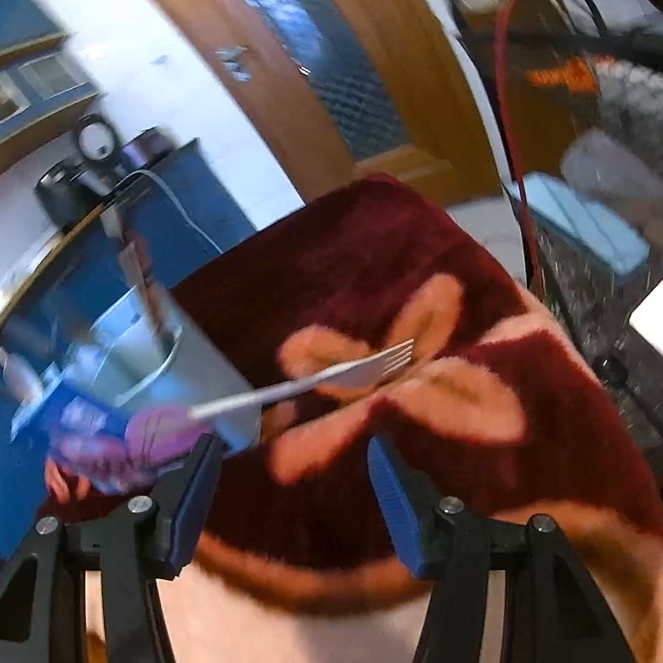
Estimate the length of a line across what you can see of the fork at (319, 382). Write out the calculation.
Physical span ≈ 14.1 cm
Edge pixels: (198, 420), (412, 355)
Span in the image = √((412 − 198)² + (420 − 355)²) = 224 px
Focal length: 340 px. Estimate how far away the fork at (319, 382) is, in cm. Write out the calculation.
Distance = focal length × physical span ÷ span in the image = 340 × 14.1 ÷ 224 = 21.4 cm
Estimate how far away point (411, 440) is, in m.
0.153
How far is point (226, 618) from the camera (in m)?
0.136
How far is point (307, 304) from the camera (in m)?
0.272
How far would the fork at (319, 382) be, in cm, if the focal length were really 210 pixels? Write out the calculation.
Distance = focal length × physical span ÷ span in the image = 210 × 14.1 ÷ 224 = 13.2 cm
